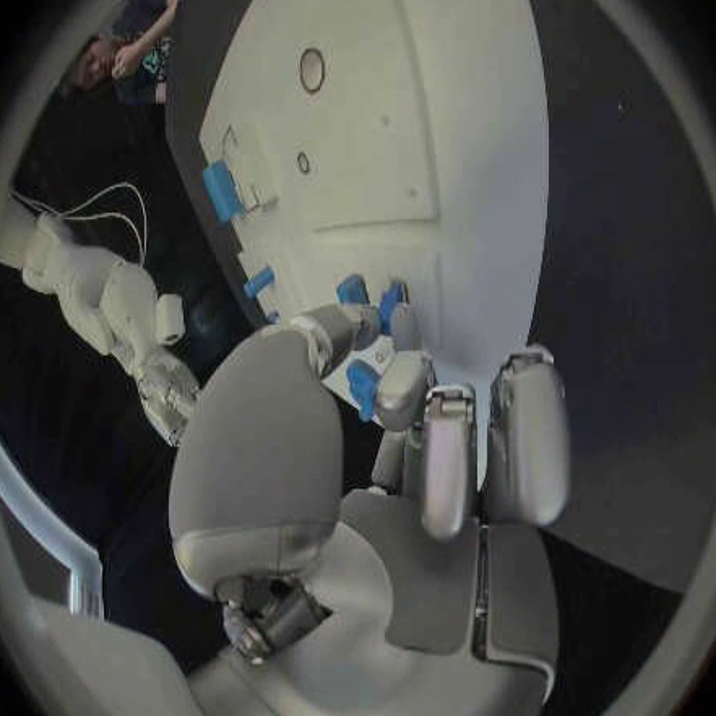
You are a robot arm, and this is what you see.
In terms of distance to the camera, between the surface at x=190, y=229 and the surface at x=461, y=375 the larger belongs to the surface at x=190, y=229.
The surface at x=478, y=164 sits 2.9 inches from the camera.
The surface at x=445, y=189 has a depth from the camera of 3.5 inches.
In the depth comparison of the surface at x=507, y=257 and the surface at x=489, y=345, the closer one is the surface at x=507, y=257.
